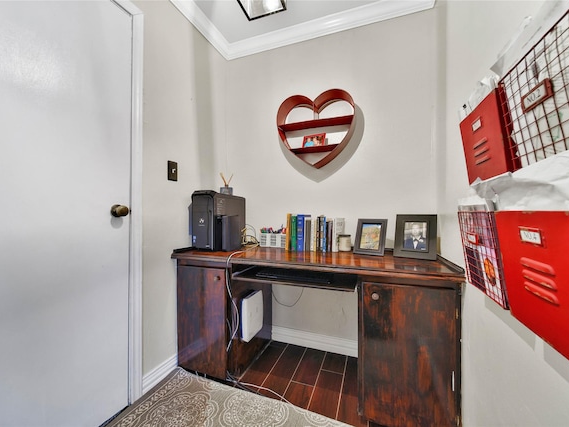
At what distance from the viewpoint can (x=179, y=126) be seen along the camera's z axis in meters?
1.66

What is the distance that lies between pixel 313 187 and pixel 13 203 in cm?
160

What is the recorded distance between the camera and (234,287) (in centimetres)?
145

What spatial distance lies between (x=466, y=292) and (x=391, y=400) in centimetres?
64

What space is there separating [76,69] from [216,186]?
3.61 ft

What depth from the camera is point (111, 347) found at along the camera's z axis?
1232 millimetres

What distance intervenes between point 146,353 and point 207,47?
7.62 feet

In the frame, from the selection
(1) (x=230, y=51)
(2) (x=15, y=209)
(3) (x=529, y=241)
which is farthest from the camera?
(1) (x=230, y=51)

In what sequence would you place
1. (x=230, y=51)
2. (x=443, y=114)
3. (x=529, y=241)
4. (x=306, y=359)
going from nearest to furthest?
(x=529, y=241) < (x=443, y=114) < (x=306, y=359) < (x=230, y=51)

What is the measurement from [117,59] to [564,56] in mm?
1783

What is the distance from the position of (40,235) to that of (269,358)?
1529 millimetres

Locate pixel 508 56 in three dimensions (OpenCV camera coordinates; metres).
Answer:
(0.59, -0.41, 0.55)

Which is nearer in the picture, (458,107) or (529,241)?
(529,241)

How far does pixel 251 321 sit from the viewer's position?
4.93 feet

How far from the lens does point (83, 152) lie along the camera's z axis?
1.13m

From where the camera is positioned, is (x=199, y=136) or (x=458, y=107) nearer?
(x=458, y=107)

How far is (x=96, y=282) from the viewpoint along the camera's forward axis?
3.87 feet

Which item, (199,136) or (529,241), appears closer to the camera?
(529,241)

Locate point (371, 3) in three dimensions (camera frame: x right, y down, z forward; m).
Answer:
(0.65, -1.54, 1.60)

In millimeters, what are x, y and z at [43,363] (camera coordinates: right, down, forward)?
(-1028, 644, 1002)

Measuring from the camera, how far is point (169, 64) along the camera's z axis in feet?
5.19

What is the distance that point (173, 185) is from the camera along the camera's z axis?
1.60 metres

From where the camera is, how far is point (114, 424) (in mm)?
1183
